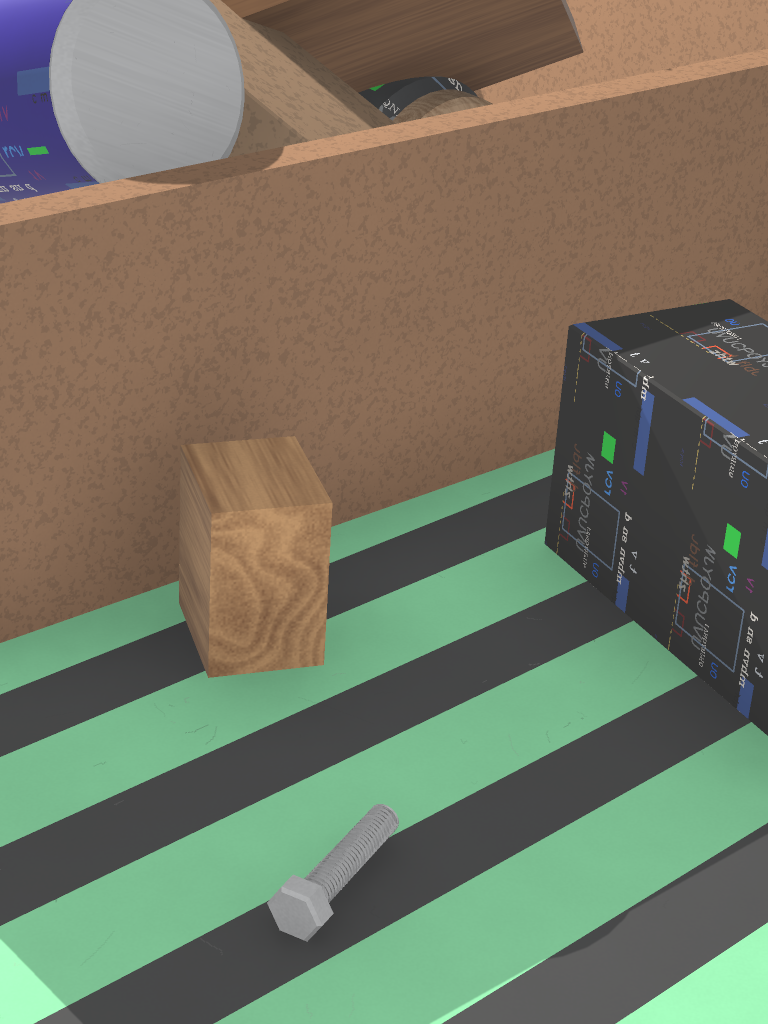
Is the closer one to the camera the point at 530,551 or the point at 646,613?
the point at 646,613

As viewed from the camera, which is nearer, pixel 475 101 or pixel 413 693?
pixel 413 693

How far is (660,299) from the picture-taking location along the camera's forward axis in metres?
0.677

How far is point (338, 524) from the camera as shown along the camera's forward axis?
2.022ft

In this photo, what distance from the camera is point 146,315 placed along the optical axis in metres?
0.533

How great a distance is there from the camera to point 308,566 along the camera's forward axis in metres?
0.529

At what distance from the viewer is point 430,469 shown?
63.4 cm

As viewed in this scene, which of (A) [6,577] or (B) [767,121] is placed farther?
(B) [767,121]

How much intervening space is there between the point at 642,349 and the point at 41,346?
16.9cm

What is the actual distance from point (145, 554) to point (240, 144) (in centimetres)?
14.3

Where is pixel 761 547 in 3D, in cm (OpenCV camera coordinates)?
(9.7, 0.9, 51.4)

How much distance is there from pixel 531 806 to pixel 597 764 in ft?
0.087

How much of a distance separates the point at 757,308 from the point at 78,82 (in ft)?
0.917

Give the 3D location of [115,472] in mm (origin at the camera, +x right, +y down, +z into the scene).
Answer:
(-74, -11, 548)

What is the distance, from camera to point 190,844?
47.3cm

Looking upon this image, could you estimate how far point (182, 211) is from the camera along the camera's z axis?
52.7cm

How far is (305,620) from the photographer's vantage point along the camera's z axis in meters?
0.537
